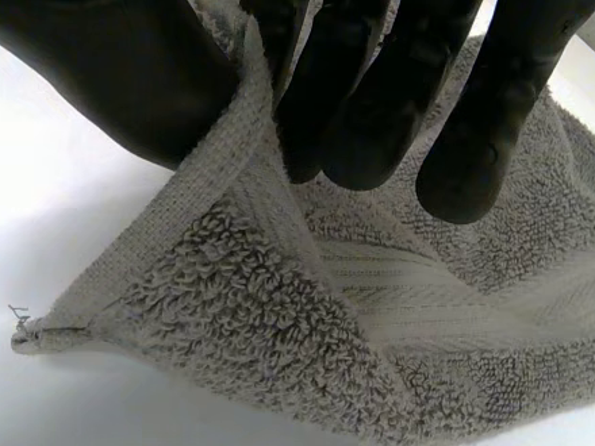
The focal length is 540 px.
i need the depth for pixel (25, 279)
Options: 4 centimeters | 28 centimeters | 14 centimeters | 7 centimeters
14 centimeters

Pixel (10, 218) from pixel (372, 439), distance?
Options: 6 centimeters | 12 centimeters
12 centimeters

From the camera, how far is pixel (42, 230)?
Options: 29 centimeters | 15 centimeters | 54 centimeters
15 centimeters

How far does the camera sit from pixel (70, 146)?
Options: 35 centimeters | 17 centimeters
17 centimeters

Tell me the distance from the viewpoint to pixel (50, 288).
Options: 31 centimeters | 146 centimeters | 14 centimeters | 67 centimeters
14 centimeters

